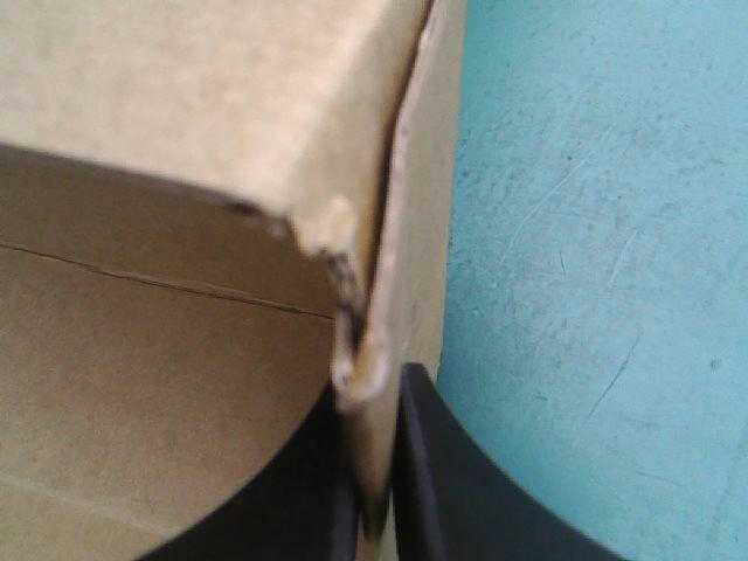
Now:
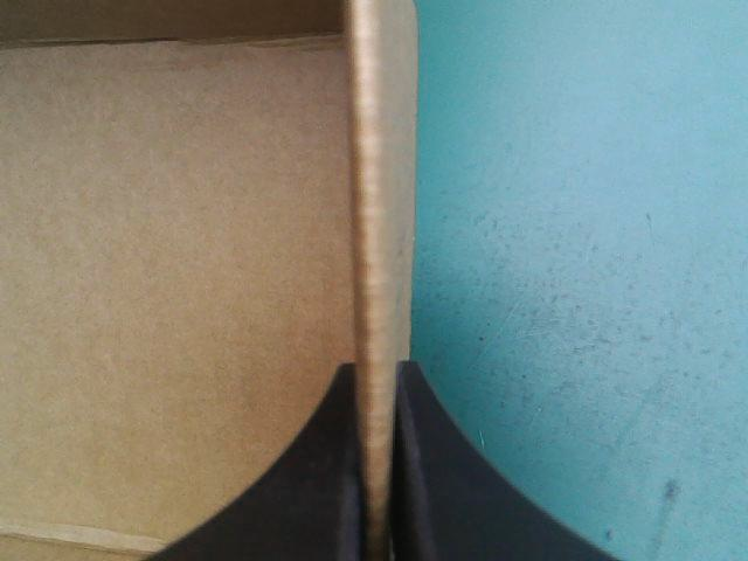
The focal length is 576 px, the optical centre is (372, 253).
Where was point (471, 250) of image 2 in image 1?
[562, 65]
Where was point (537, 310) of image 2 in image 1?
[637, 127]
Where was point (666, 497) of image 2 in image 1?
out of view
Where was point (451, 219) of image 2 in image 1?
[540, 32]
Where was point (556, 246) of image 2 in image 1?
[664, 61]
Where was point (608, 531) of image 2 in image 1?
[713, 360]
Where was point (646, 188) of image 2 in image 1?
out of view
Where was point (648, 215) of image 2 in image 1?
out of view
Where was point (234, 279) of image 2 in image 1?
out of view
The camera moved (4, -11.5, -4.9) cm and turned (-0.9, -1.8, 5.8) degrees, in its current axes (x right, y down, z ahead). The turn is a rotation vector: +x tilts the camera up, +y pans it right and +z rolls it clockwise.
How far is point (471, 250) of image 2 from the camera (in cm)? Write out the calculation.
In image 1: (562, 65)
Lens distortion: small
Without the rotation = (562, 65) rotated by (0.9, 1.8, -5.8) degrees = (563, 33)
Shift in y = 33 - 250 = -217 px
Pixels from centre = 33 - 253 = -220 px
Depth = (focal length × move down - pixels from centre × move ahead) / shift = (576 × (-11.5) - (-220) × (-4.9)) / (-217) = (-6624 - 1078) / (-217) = -7702 / (-217) = 35.5 cm
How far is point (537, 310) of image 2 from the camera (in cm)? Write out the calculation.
In image 1: (637, 127)
Lens distortion: small
Without the rotation = (637, 127) rotated by (0.9, 1.8, -5.8) degrees = (645, 88)
Shift in y = 88 - 310 = -222 px
Pixels from centre = 88 - 253 = -165 px
Depth = (focal length × move down - pixels from centre × move ahead) / shift = (576 × (-11.5) - (-165) × (-4.9)) / (-222) = (-6624 - 808.5) / (-222) = -7432.5 / (-222) = 33.5 cm
